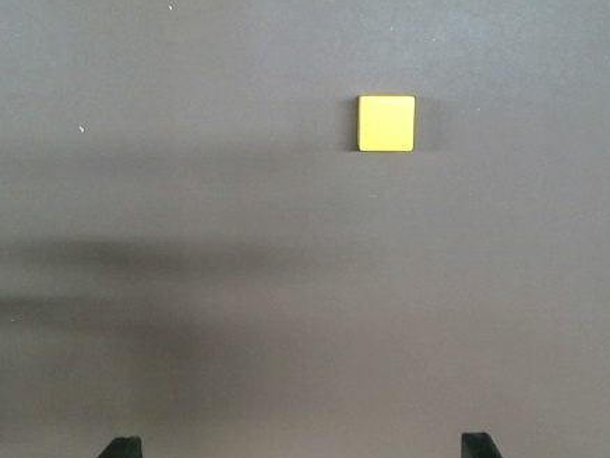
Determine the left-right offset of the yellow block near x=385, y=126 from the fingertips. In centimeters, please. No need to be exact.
6 centimeters to the right.
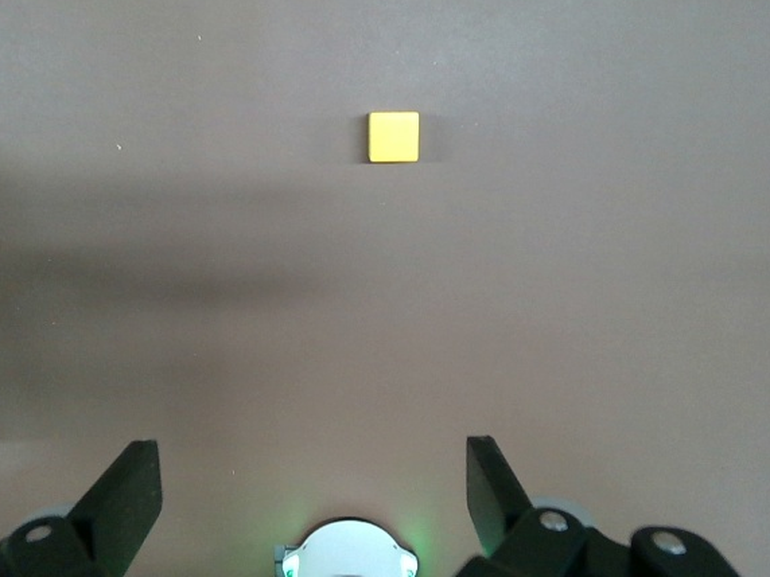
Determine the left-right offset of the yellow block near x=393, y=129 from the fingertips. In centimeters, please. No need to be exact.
6 centimeters to the right.
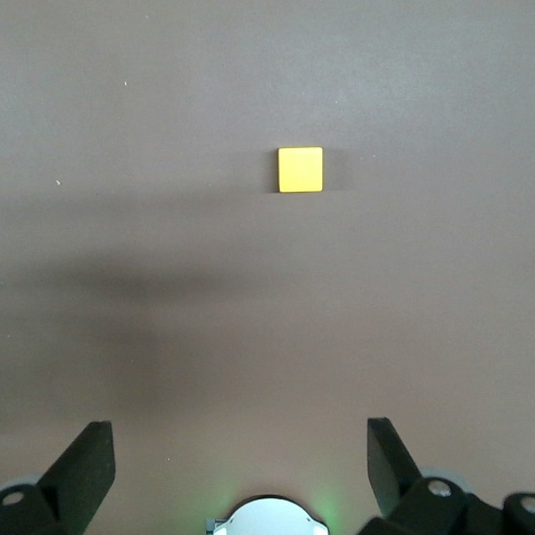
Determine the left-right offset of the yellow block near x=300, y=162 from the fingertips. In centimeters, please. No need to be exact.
5 centimeters to the right.
